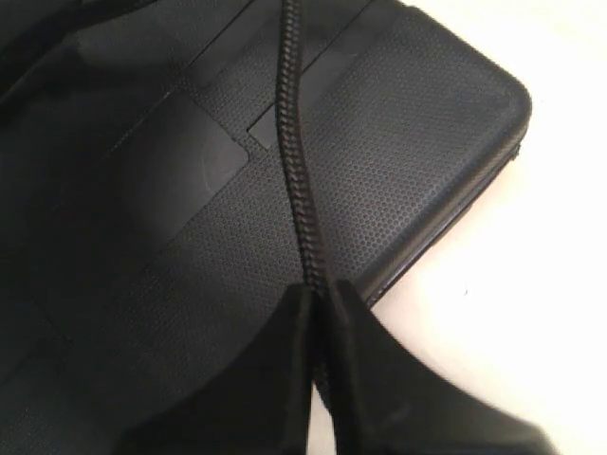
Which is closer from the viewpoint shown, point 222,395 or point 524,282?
point 222,395

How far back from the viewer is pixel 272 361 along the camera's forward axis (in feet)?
0.259

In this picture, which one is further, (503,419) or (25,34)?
(25,34)

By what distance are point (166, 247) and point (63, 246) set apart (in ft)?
0.140

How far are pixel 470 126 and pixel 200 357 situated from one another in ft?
0.403

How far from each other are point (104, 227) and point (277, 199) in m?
0.068

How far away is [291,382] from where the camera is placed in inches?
2.82

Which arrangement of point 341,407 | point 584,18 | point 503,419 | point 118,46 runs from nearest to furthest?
point 503,419 → point 341,407 → point 118,46 → point 584,18

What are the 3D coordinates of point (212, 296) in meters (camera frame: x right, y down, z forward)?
(-0.032, 0.031, 0.166)

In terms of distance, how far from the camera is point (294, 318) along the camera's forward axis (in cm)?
9.5

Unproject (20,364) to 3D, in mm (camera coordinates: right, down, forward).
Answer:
(-104, 58, 174)

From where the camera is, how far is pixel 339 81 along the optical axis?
0.173m

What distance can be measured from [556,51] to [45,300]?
9.84 inches

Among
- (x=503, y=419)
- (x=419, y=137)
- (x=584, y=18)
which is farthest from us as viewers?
(x=584, y=18)

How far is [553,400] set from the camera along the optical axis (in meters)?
0.197

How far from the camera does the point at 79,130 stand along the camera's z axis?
19.0cm

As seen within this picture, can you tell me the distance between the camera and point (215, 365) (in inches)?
6.33

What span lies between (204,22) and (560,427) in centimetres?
22.0

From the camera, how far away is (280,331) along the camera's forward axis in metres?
0.090

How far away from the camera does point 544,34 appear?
9.03 inches

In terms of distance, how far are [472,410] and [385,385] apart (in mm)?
13

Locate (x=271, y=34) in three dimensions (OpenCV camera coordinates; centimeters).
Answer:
(-1.2, -6.7, 18.2)

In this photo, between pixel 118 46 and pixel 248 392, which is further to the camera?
pixel 118 46
